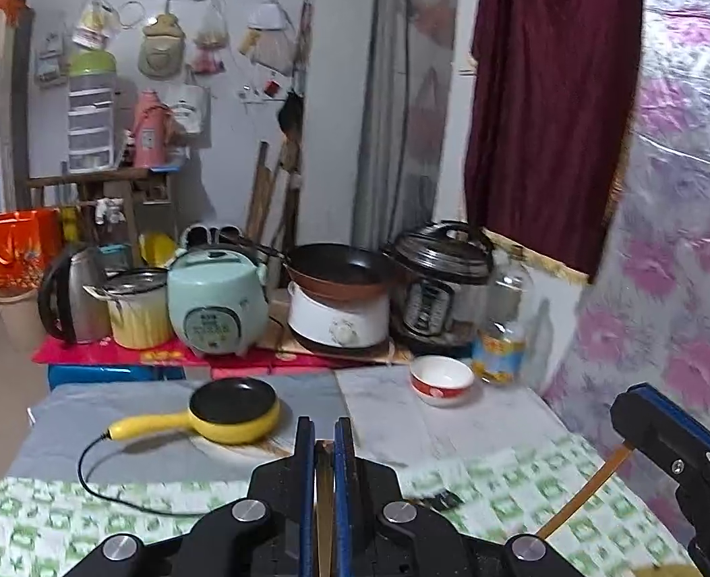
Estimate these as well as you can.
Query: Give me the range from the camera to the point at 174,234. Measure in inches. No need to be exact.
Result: 80 in
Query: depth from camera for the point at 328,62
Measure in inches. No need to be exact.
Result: 77 in
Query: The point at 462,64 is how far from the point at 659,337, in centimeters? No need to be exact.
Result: 97 cm
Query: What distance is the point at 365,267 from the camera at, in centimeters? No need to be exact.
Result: 96 cm
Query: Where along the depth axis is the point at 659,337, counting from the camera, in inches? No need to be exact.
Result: 22 in
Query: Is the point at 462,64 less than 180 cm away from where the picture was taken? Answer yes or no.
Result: yes
